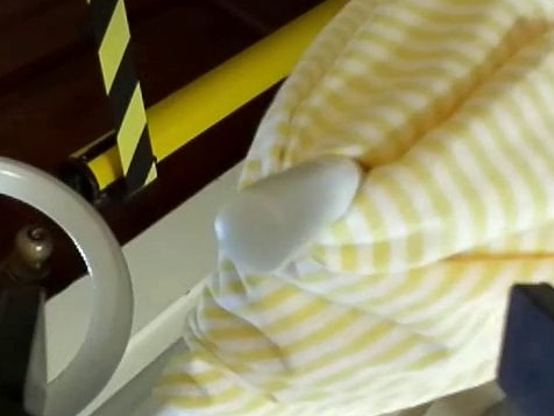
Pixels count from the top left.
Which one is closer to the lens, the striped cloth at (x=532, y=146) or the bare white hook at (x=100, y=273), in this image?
striped cloth

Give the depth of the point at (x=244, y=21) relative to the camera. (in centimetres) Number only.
169.2

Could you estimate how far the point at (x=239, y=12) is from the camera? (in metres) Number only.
1.713

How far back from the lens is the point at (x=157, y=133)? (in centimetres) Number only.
101.3

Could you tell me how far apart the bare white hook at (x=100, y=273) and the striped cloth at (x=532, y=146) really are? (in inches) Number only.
6.7

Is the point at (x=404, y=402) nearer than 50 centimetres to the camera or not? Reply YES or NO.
YES

